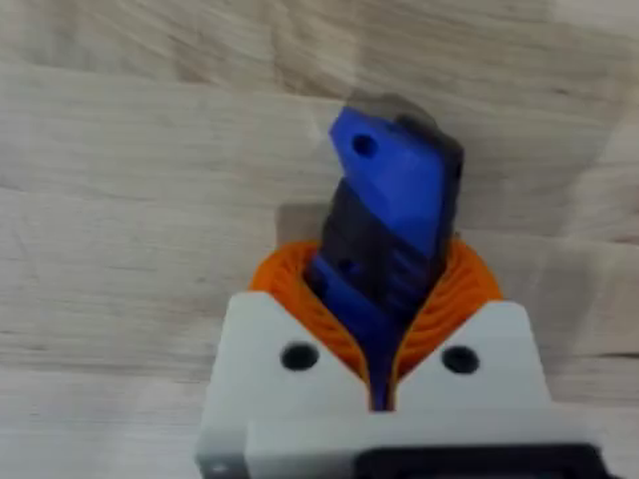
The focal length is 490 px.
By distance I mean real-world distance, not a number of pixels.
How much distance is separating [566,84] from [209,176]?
133 millimetres

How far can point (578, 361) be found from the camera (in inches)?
8.75

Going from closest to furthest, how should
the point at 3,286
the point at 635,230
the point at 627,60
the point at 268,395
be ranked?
the point at 268,395, the point at 627,60, the point at 635,230, the point at 3,286

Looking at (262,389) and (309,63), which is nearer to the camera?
(262,389)

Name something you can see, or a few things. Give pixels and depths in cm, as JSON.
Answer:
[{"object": "screwdriver", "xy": [385, 220], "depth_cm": 15.9}]

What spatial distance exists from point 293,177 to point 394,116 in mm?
44

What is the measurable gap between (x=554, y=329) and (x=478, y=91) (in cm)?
11.7

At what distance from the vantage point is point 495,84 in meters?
0.165

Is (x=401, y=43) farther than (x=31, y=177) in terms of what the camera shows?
No

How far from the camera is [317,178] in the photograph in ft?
0.607

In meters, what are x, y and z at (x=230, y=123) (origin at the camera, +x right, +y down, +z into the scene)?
(-0.031, -0.042, 0.176)

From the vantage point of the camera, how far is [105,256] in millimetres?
205

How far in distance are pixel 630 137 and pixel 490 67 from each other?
0.061 metres

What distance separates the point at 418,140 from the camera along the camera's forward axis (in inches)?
6.24

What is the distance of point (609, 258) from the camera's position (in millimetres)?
196

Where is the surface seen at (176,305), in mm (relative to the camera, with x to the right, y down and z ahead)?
(-61, 28, 216)

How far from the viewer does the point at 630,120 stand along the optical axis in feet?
0.552

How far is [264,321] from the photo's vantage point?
141 mm
